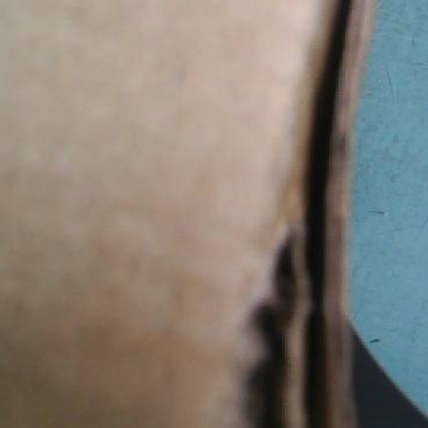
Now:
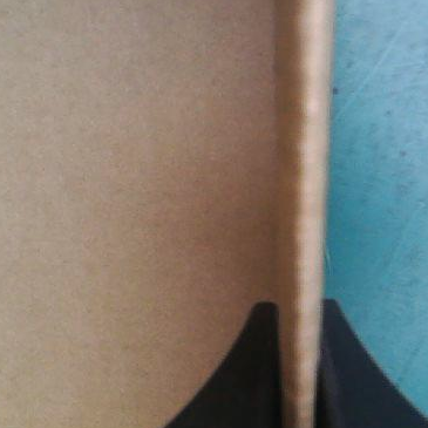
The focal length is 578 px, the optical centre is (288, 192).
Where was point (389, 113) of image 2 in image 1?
out of view
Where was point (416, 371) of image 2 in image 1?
out of view
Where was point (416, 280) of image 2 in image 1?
out of view
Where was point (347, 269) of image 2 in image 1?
[406, 90]
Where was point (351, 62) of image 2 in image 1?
out of view
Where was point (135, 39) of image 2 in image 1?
out of view
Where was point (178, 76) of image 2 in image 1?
out of view
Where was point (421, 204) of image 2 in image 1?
out of view
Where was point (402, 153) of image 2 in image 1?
out of view
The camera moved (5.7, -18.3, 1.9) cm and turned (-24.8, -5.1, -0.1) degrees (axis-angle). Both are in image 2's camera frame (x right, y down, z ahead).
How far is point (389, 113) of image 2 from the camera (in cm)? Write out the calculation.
Same point in image 1: out of view, so can't triangulate
Depth by eye ≈ 19.3 cm
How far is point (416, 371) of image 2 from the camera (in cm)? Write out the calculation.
Same point in image 1: out of view, so can't triangulate
Depth by eye ≈ 20.7 cm
